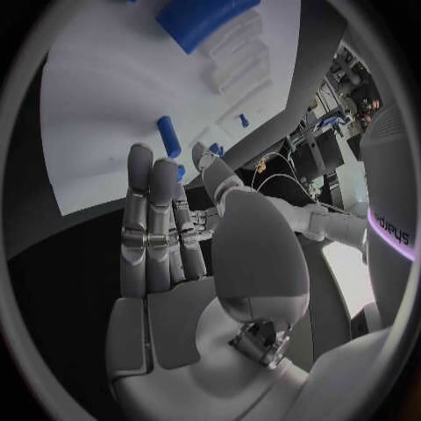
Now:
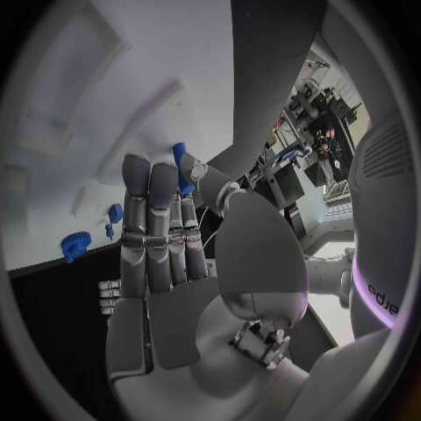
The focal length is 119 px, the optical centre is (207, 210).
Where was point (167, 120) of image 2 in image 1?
[259, 96]
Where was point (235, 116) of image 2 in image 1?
[289, 93]
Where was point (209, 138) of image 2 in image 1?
[273, 105]
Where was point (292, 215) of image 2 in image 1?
[331, 187]
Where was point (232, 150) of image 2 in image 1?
[283, 113]
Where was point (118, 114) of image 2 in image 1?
[244, 91]
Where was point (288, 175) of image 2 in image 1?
[330, 141]
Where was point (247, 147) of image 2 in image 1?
[293, 112]
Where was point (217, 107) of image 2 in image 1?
[281, 89]
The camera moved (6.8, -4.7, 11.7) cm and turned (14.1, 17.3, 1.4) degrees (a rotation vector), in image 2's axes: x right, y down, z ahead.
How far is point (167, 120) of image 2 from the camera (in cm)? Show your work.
Same point in image 1: (259, 96)
Lens distortion: too large to triangulate
Estimated depth ≈ 9.4 cm
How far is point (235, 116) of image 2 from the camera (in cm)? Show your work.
Same point in image 1: (289, 93)
Lens distortion: too large to triangulate
Estimated depth ≈ 14.9 cm
